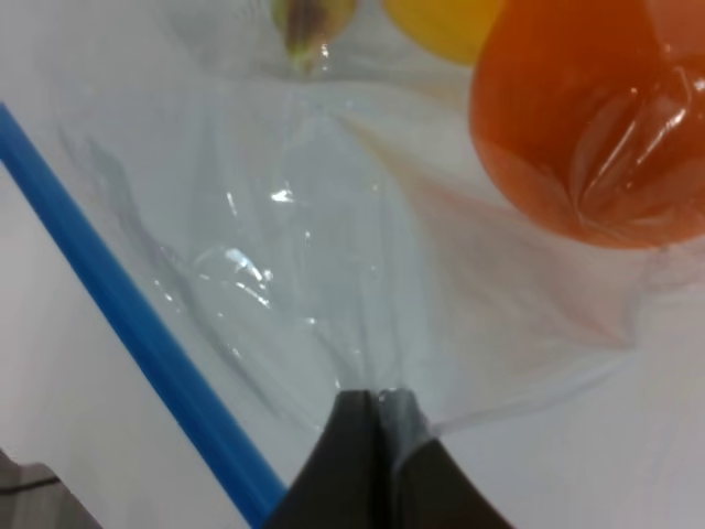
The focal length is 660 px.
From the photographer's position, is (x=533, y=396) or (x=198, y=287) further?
(x=198, y=287)

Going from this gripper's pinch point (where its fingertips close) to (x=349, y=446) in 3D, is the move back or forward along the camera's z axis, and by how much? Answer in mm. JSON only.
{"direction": "back", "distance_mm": 25}

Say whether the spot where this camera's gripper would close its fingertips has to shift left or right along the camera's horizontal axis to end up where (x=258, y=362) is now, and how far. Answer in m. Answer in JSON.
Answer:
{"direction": "left", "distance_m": 0.047}

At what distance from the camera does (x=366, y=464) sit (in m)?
0.090

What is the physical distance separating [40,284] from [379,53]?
0.885 feet

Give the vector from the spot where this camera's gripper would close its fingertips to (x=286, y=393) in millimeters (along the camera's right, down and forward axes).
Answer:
(-33, 25, 173)

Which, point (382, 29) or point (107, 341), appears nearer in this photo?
point (382, 29)

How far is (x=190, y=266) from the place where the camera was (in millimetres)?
331

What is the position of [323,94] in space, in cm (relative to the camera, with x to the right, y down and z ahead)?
(-1.2, -7.6, 29.2)

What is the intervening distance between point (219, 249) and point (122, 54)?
144 mm

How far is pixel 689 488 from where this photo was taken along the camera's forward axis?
18.5cm

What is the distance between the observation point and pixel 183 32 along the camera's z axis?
0.352 metres

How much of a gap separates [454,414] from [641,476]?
0.067 meters

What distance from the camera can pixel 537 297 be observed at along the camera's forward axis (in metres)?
0.228

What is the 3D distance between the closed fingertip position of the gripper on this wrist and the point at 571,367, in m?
0.118

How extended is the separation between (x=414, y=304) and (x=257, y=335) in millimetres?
83

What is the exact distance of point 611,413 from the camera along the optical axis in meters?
0.200

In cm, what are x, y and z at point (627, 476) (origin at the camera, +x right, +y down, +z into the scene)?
(8.1, 6.1, 19.6)

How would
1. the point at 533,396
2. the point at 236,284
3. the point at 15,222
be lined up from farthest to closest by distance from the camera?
the point at 15,222
the point at 236,284
the point at 533,396

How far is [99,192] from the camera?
0.380 meters

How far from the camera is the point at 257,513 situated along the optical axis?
0.293m

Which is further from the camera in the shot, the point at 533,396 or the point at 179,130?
the point at 179,130

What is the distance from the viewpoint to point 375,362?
267 mm

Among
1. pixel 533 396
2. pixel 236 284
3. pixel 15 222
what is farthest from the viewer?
pixel 15 222

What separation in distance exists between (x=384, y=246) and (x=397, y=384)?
0.055 meters

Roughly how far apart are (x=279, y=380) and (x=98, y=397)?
5.38 inches

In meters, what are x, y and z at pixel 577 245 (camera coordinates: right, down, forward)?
(0.075, -0.007, 0.220)
